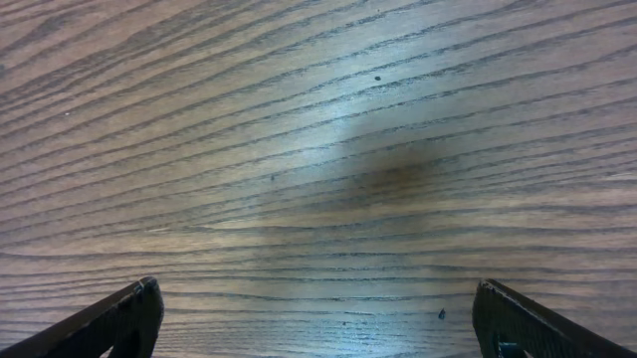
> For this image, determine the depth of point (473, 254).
14.1cm
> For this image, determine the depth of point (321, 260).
15.5cm
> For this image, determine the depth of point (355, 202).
14.8cm
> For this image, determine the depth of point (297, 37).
14.5cm
